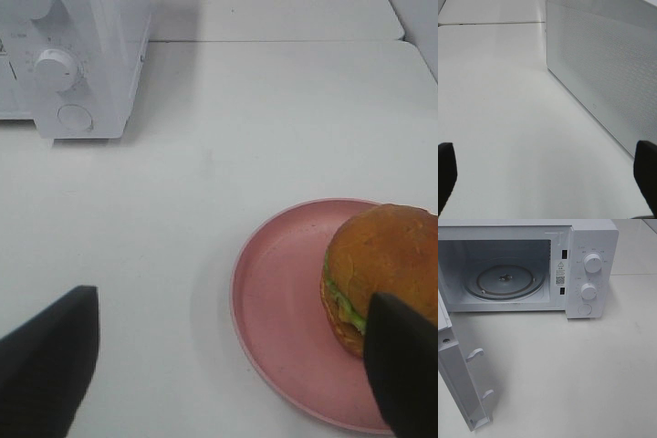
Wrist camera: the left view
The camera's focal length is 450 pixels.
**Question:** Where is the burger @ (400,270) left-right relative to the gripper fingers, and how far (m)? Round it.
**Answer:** Right 0.10 metres.

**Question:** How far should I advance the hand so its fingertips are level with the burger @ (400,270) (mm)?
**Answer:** 154 millimetres.

